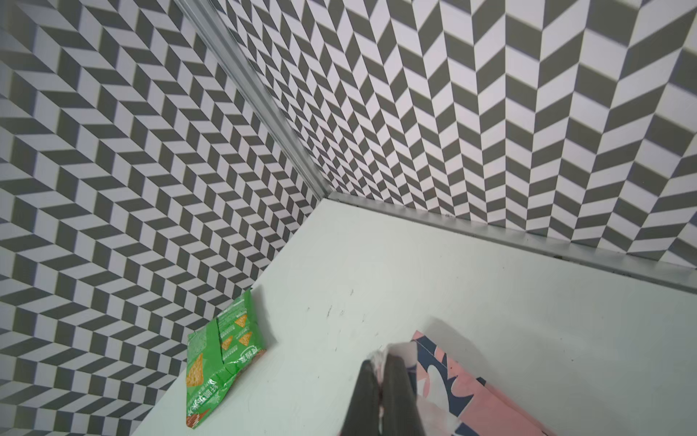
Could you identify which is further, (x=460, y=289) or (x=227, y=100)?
(x=227, y=100)

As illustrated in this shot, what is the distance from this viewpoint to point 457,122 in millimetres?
260

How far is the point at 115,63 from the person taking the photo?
317mm

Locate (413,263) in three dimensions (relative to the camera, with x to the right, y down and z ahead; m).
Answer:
(0.089, 0.056, 0.355)

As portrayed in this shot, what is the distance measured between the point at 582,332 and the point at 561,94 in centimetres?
20.3

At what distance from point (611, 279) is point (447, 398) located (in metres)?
0.21

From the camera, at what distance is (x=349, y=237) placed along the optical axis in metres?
0.45

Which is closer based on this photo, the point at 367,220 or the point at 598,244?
the point at 598,244

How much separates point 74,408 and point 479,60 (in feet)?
2.33

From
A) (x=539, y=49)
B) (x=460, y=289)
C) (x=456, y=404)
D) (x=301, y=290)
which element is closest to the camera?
(x=539, y=49)

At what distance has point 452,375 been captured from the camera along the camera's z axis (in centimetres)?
24.2

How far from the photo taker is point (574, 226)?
0.885 ft

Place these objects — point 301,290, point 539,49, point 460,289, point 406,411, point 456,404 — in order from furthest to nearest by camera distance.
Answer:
point 301,290, point 460,289, point 456,404, point 539,49, point 406,411

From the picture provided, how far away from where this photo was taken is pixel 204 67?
391mm

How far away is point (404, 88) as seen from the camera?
0.869 feet

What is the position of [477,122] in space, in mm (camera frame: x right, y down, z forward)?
(126, -94, 247)

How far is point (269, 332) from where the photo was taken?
385mm

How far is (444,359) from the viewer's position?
25.6cm

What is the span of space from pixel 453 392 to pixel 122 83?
52.7 centimetres

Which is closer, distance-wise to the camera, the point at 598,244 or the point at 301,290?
the point at 598,244

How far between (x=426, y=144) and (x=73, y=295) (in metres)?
0.54

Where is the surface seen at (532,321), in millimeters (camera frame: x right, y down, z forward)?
(186, 96, 253)

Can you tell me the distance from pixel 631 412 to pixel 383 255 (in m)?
0.28
